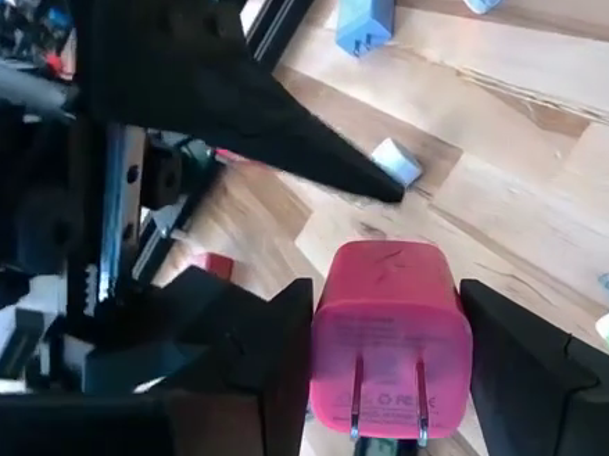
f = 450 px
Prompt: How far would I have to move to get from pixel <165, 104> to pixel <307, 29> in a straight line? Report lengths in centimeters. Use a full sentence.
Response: distance from pixel <165, 104> to pixel <307, 29> is roughly 43.5cm

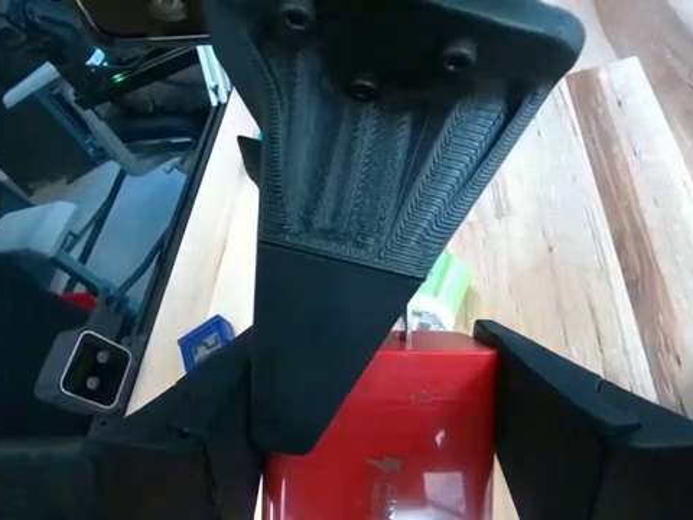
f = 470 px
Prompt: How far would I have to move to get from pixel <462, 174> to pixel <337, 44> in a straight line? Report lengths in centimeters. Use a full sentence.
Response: distance from pixel <462, 174> to pixel <337, 44> is roughly 2.5cm

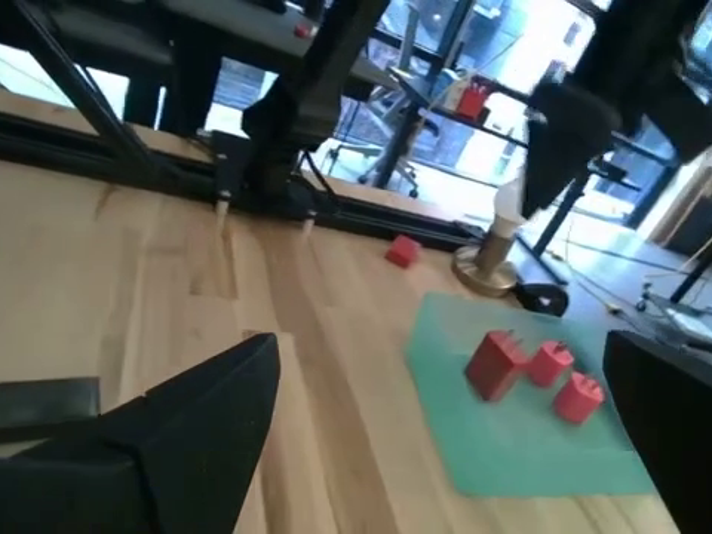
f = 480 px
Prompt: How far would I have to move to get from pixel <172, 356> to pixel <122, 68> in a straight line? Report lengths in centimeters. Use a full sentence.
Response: distance from pixel <172, 356> to pixel <122, 68> is roughly 62.5cm

